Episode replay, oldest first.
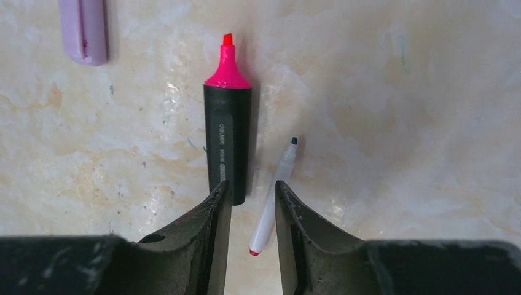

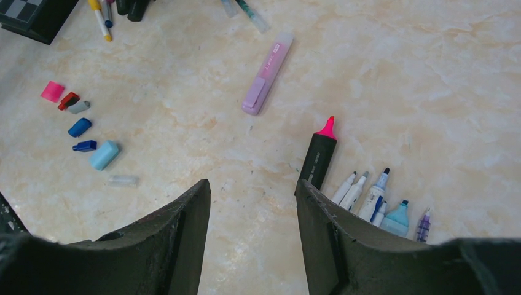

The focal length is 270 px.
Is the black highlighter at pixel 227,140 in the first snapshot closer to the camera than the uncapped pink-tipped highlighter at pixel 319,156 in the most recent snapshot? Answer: Yes.
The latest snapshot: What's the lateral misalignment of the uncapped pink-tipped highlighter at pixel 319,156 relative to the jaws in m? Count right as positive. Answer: 0.068
